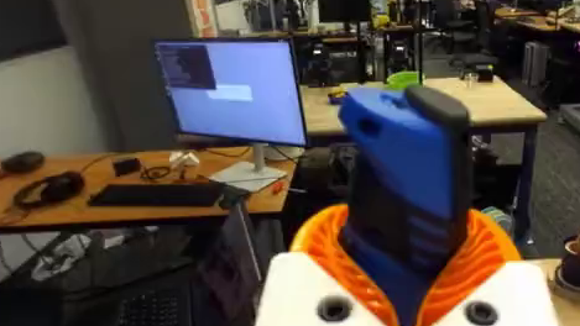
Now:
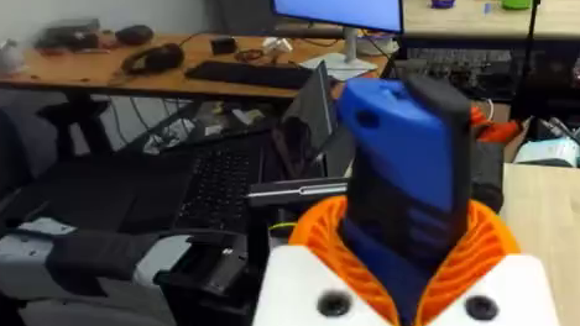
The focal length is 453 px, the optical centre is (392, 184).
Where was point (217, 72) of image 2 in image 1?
[122, 196]
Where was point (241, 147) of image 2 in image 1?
[166, 287]
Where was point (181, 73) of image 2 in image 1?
[82, 201]
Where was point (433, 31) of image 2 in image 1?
[334, 128]
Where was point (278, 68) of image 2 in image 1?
[188, 185]
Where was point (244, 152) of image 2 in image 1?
[169, 292]
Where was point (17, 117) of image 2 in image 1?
out of view
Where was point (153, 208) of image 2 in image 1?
out of view
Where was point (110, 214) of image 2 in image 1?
out of view
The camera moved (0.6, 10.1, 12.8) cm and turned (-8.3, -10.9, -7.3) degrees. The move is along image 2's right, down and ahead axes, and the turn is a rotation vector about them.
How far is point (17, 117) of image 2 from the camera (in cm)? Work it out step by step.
Match in image 1: out of view, so can't triangulate
Depth ~ 182.8 cm
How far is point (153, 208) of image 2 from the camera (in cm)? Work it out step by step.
Match in image 1: out of view, so can't triangulate
Depth ~ 79.4 cm
